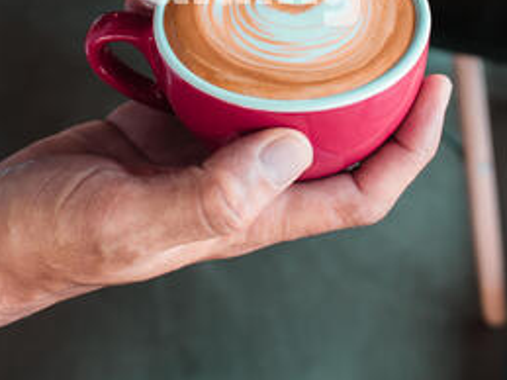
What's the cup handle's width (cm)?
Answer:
2.5 cm
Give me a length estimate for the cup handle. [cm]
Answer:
4.3 cm
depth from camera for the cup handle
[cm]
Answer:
53.5 cm
